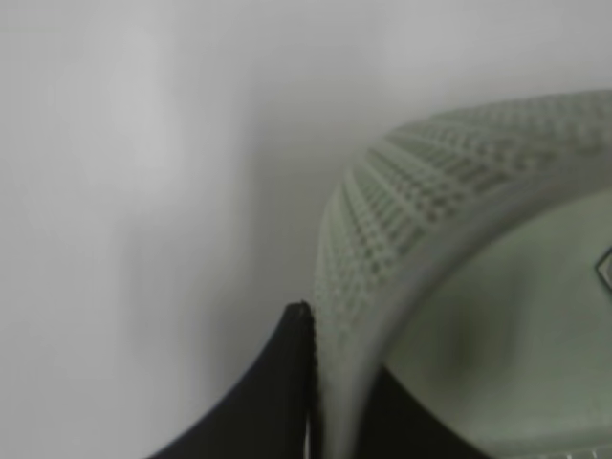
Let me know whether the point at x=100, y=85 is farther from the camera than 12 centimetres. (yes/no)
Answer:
yes
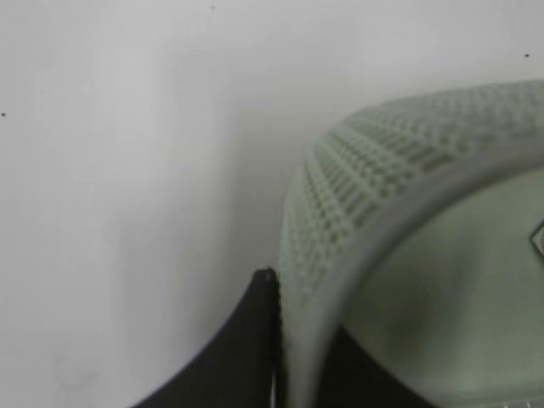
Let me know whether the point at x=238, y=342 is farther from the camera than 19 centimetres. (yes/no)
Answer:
no
